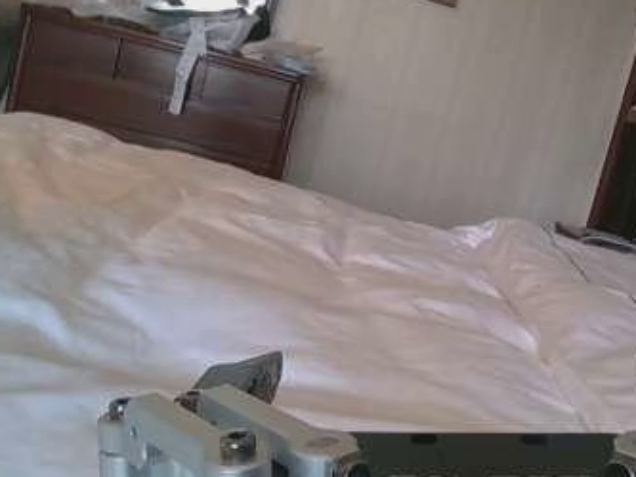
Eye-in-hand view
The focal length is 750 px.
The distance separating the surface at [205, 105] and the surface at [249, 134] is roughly 0.7 feet.
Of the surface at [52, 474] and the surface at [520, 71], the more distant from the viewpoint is the surface at [520, 71].
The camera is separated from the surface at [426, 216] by 12.7 feet.
